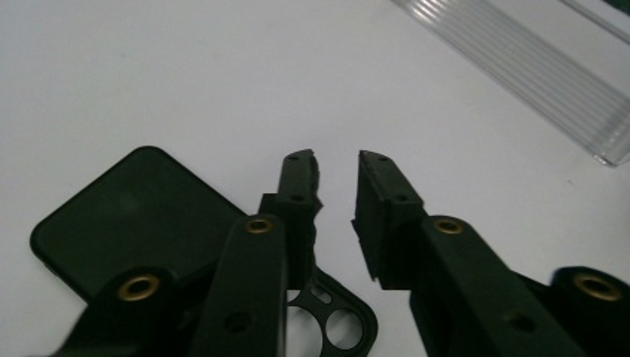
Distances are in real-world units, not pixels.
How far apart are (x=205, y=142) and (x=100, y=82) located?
85 millimetres

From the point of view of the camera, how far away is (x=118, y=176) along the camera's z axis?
6.81 inches

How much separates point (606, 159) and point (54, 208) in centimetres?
37.5

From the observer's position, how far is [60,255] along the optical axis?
15.0 cm

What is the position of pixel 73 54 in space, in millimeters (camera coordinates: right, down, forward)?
(-166, -86, 220)

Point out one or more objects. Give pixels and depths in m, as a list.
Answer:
- case [127,216]: 0.163 m

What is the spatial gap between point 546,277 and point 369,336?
0.403 feet

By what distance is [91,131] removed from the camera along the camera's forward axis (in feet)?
0.637

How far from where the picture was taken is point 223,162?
198 mm

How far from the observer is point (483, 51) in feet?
0.953

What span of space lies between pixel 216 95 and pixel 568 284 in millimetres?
213

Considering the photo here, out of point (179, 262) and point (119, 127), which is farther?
point (119, 127)

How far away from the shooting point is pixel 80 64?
21.7cm

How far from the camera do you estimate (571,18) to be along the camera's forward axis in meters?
0.345

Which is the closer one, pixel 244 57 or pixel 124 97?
pixel 124 97

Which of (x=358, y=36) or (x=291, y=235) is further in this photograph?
(x=358, y=36)

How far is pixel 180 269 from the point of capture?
0.156 m

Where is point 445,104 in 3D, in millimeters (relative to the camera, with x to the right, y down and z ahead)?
(102, -58, 253)
